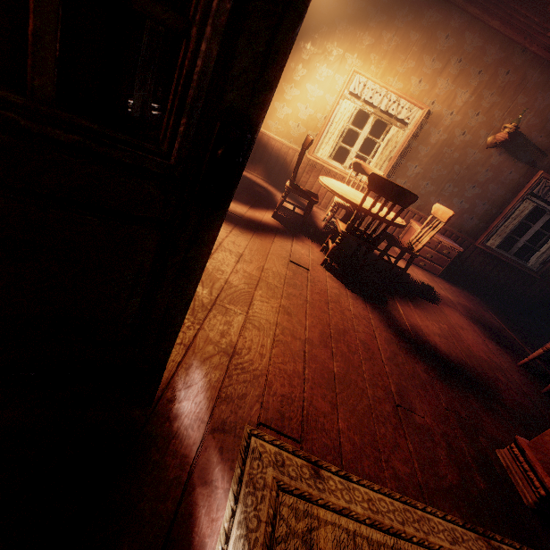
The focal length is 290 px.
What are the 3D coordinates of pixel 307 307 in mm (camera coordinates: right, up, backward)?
(293, -294, -2592)

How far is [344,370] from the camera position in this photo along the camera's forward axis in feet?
6.90

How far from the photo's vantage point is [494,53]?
4711 mm

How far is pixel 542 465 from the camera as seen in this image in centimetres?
187

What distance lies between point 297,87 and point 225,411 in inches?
222

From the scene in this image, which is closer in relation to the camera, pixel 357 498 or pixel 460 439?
pixel 357 498

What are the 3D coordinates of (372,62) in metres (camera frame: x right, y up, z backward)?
(1.69, 3.69, -4.94)

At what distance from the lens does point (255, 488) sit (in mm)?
1190

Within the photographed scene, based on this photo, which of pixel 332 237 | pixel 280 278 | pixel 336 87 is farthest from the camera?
pixel 336 87

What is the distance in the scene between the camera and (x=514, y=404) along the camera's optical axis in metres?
2.85

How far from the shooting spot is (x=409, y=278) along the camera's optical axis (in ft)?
15.9

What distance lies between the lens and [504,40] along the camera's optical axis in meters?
4.63

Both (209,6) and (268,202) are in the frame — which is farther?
(268,202)

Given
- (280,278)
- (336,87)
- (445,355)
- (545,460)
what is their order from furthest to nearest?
(336,87), (445,355), (280,278), (545,460)

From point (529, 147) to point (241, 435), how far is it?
22.6ft

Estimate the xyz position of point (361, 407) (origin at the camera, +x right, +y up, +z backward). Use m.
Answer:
(0.56, -0.86, -1.87)

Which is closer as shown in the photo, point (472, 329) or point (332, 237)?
point (332, 237)

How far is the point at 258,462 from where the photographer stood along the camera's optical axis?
128cm

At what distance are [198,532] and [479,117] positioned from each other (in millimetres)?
6791

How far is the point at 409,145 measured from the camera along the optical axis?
545 cm

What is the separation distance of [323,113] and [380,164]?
1469 millimetres

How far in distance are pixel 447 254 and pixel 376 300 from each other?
3.13m

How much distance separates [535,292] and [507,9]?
211 inches
